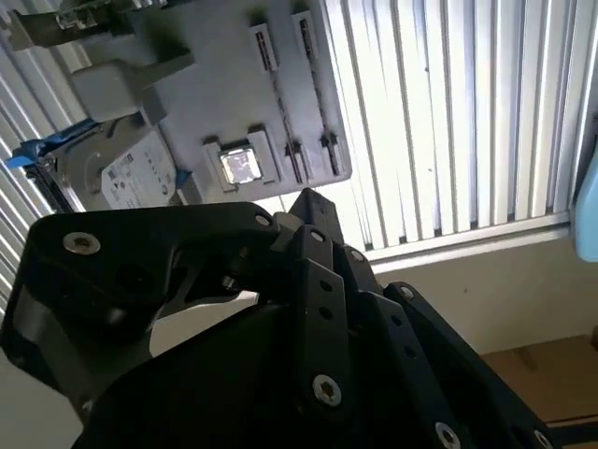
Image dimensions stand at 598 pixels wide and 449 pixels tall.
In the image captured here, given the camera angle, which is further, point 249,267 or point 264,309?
point 249,267

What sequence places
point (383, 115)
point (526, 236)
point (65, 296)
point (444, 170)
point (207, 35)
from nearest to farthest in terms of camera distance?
point (65, 296) < point (207, 35) < point (383, 115) < point (444, 170) < point (526, 236)

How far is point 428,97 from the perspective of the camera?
342mm

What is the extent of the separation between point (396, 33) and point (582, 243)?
29.8 centimetres

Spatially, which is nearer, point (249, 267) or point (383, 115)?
point (249, 267)

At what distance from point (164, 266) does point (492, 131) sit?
368 mm

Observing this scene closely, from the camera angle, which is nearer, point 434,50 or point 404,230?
point 434,50

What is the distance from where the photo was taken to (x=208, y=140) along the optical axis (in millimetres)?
355

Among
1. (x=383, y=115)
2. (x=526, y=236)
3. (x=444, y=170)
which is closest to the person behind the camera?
(x=383, y=115)

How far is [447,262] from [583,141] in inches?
7.28

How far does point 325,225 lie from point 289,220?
1.5 centimetres

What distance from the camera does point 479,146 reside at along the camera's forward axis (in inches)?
14.33

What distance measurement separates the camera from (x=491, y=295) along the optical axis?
478mm

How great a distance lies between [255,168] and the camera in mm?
361

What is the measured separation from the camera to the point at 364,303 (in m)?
0.099

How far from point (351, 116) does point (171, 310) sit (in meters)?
0.299

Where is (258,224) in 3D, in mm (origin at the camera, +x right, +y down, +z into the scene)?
(-12, 0, 109)

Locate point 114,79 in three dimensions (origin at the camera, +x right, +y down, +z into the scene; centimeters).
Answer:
(-10.1, -7.9, 20.2)

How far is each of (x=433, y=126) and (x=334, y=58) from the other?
0.116m

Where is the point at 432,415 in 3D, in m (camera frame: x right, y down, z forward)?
(0.024, 0.035, 0.067)

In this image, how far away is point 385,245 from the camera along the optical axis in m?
0.430

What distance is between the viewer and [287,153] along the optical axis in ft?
1.164

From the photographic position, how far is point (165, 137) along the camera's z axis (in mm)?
357
